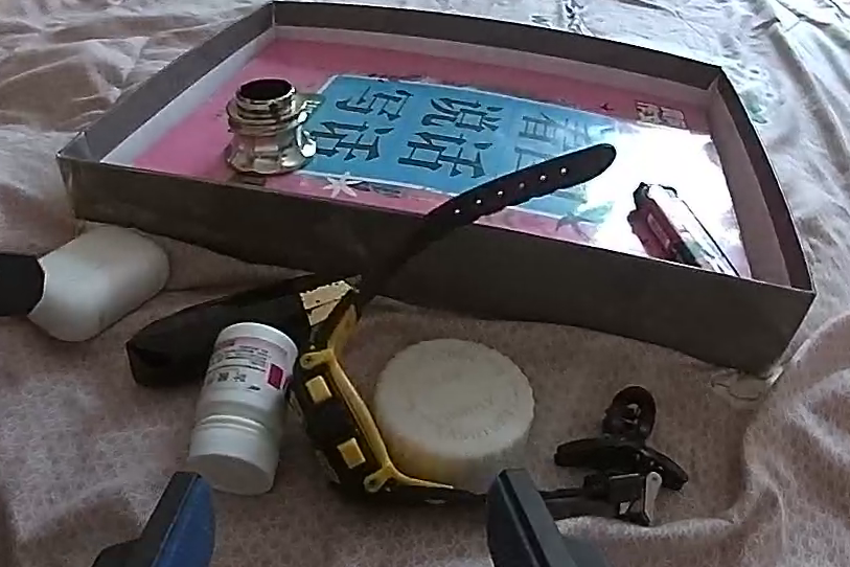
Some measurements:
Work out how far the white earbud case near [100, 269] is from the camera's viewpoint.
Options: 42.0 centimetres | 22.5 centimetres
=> 22.5 centimetres
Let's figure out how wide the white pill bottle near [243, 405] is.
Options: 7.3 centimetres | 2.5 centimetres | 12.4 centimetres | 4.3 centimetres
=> 2.5 centimetres
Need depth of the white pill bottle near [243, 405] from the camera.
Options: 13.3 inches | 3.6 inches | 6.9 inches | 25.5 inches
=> 6.9 inches
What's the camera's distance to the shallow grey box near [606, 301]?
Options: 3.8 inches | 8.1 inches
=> 8.1 inches
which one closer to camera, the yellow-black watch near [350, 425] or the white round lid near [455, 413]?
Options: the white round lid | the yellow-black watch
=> the yellow-black watch
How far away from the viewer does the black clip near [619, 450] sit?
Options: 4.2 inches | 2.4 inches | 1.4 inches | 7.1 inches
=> 7.1 inches
